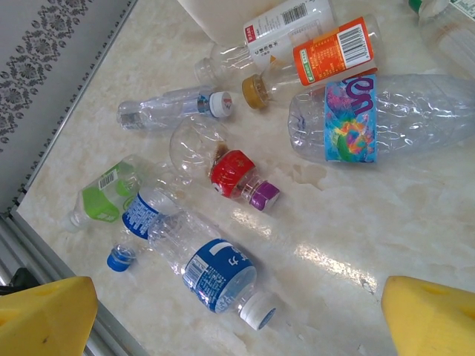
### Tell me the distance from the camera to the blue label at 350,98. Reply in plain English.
That's 28.5 centimeters.

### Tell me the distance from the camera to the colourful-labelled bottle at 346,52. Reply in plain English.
That's 29.4 centimeters.

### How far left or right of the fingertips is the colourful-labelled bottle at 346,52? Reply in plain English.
My estimate is 11.1 centimeters right.

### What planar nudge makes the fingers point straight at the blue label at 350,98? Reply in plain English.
Move 11.1 centimeters right and 2.2 centimeters up.

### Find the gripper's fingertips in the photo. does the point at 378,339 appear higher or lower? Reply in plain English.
In the photo, the point at 378,339 appears lower than the gripper's fingertips.

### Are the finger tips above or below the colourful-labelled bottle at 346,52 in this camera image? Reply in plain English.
The finger tips appear below the colourful-labelled bottle at 346,52 in the camera image.

